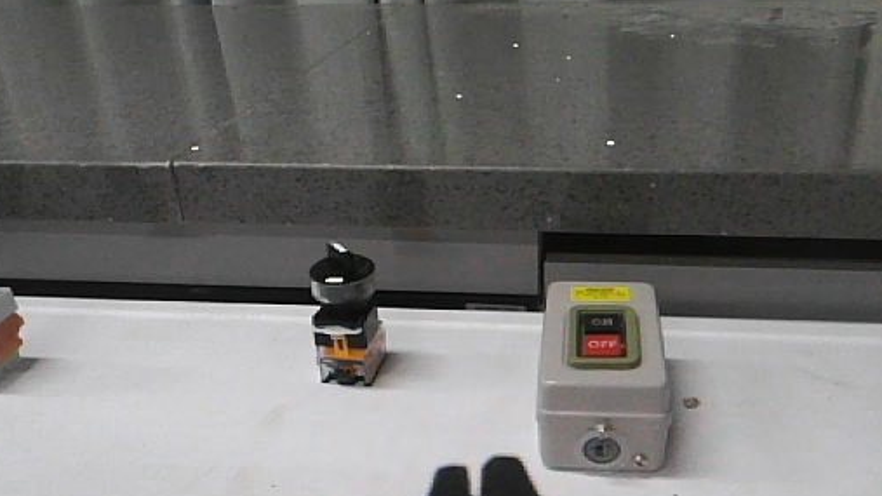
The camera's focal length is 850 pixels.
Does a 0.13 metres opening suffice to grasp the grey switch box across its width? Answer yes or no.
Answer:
yes
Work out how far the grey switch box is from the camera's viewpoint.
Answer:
0.379 metres
